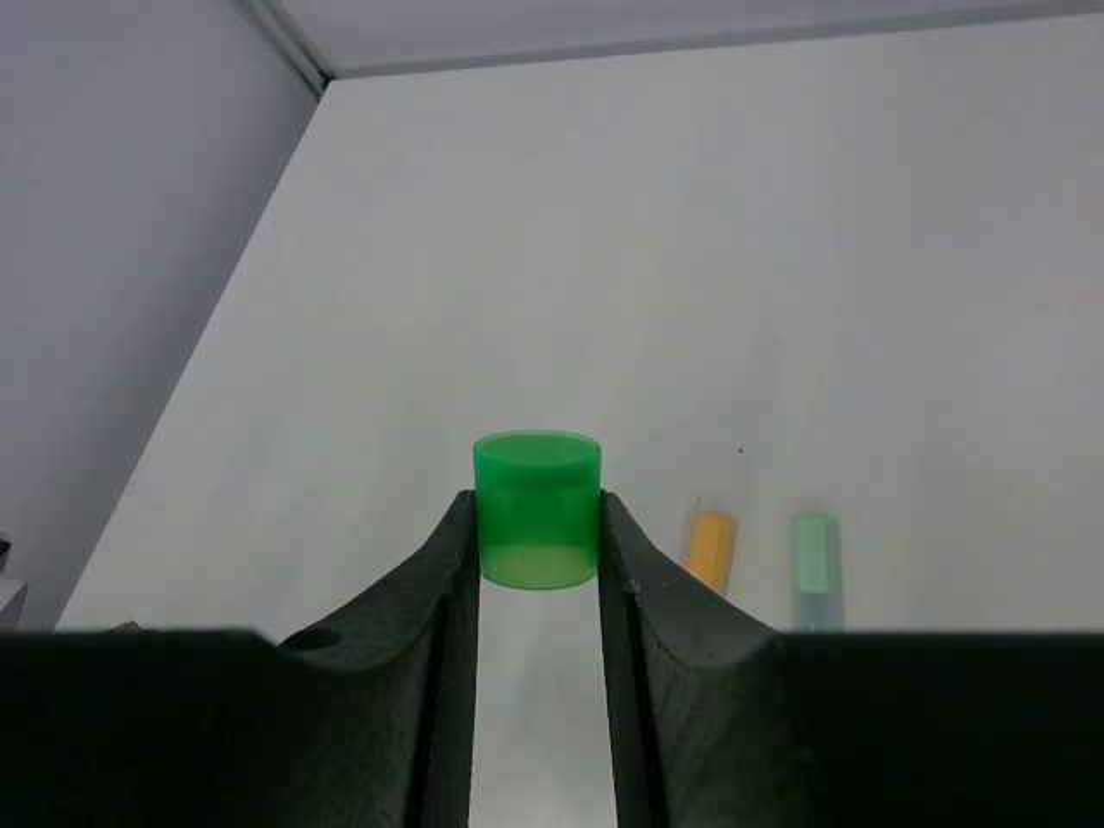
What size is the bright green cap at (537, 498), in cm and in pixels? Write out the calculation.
Real size ≈ 3.3 cm
Edge pixels: (537, 432), (537, 589)
Size in pixels = 589 − 432 = 157 px
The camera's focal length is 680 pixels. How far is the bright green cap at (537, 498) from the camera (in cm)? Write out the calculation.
Distance from the camera = focal length × real size / size in pixels = 680 × 3.3 / 157 = 14.3 cm
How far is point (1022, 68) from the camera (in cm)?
46.6
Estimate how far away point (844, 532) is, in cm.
39.0
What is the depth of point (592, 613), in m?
0.42
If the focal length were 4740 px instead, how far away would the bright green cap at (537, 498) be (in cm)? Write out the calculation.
Distance from the camera = focal length × real size / size in pixels = 4740 × 3.3 / 157 = 99.6 cm
